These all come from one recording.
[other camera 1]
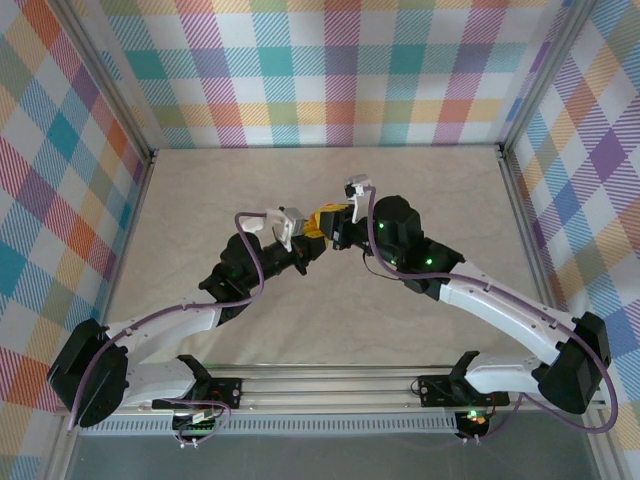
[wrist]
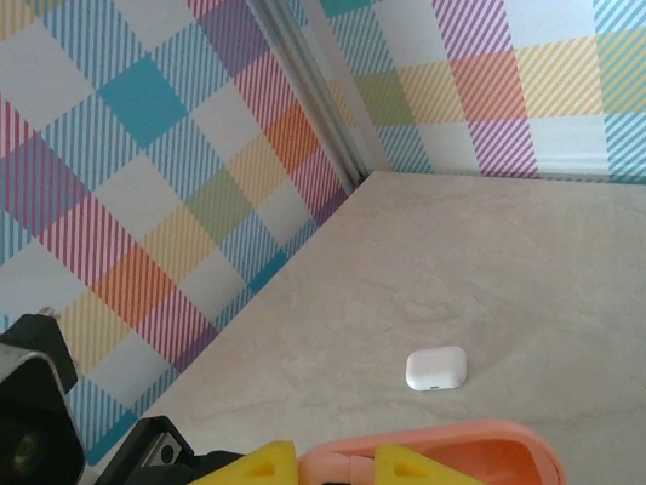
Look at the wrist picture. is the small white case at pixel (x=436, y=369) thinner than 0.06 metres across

Yes

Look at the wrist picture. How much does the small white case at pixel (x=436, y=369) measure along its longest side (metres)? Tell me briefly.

Around 0.060 metres long.

